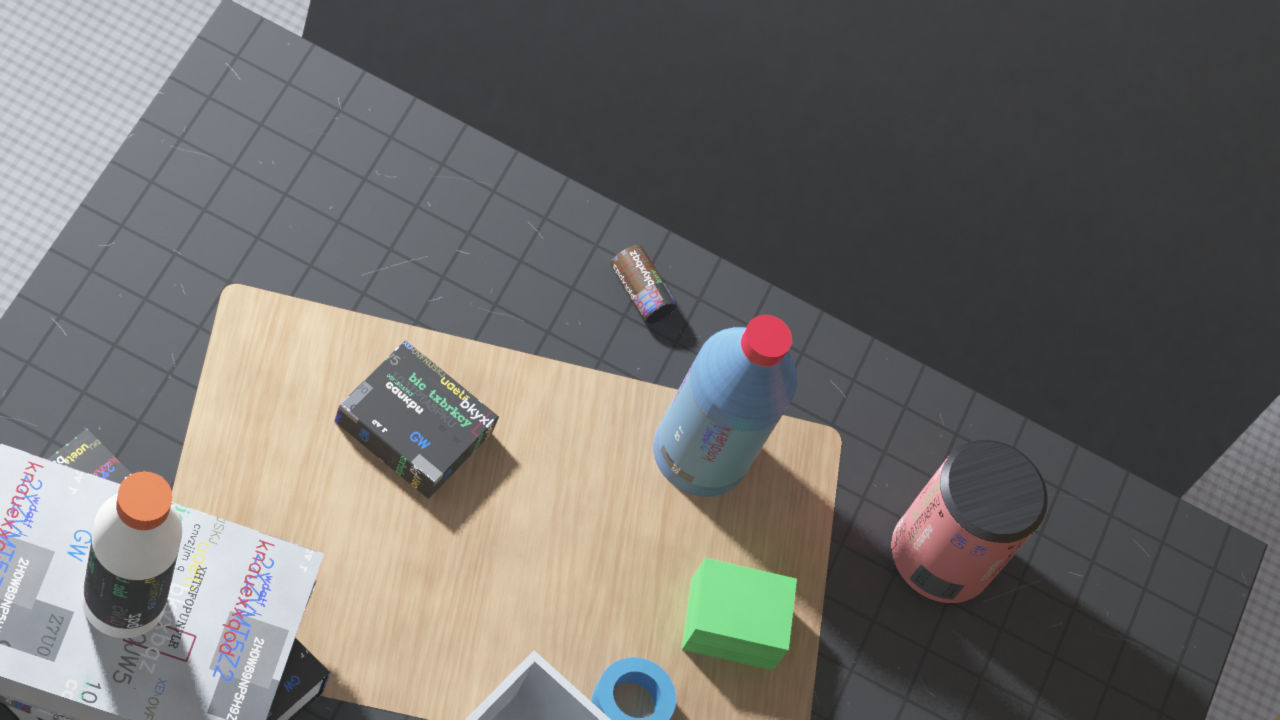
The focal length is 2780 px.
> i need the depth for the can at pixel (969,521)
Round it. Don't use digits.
six feet
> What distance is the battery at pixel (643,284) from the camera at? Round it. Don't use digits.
six feet
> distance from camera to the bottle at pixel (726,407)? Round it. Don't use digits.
six feet
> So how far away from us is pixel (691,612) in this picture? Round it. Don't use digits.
six feet
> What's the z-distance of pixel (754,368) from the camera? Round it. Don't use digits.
six feet
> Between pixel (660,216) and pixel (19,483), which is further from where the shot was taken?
pixel (660,216)
